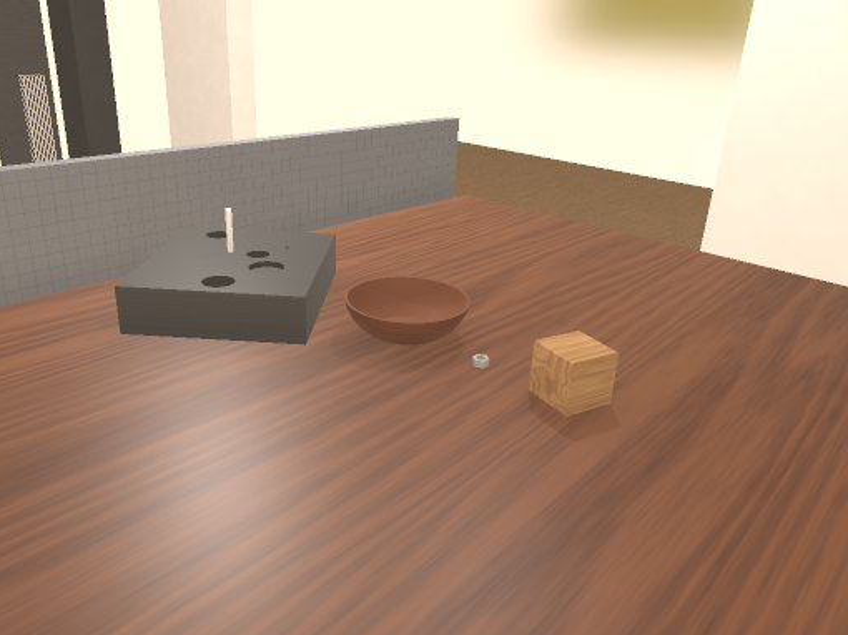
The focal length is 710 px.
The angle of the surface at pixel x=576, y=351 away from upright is 90 deg.
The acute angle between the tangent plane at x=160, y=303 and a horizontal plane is 90 deg.
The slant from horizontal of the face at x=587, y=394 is 90 deg.
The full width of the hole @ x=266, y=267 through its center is 34 mm.
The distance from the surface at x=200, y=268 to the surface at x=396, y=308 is 190 mm.
